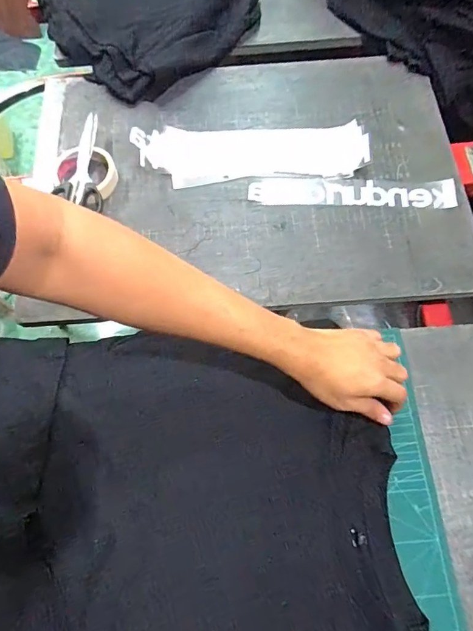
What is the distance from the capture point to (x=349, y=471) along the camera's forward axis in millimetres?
485

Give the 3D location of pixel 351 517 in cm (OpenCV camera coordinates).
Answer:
(12.7, 22.2, 47.3)

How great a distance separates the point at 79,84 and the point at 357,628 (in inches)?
34.06

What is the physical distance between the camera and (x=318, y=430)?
0.49 meters

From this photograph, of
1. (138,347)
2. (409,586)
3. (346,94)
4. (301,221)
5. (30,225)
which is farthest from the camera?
(346,94)

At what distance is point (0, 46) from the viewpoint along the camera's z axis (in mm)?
2061

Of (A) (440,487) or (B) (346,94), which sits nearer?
(A) (440,487)

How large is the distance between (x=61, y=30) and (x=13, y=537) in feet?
2.57

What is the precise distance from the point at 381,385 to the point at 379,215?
289 mm

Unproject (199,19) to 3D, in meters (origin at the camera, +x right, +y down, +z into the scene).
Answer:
(-0.064, -0.503, 0.711)

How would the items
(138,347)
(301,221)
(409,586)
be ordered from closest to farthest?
(409,586) → (138,347) → (301,221)

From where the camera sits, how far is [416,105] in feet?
2.25

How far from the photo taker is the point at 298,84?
693 millimetres

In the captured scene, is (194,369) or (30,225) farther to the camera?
(194,369)

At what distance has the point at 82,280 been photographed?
324mm

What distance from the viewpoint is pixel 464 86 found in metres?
0.70

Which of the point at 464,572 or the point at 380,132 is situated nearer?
the point at 464,572

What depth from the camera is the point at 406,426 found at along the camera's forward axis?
1.645ft

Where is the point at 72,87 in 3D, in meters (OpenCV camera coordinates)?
(-0.288, -0.399, 0.732)

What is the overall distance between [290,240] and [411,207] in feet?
0.61

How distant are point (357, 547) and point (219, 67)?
74.0 centimetres

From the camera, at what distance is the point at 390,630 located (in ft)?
1.39

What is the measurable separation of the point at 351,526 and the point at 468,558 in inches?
4.89
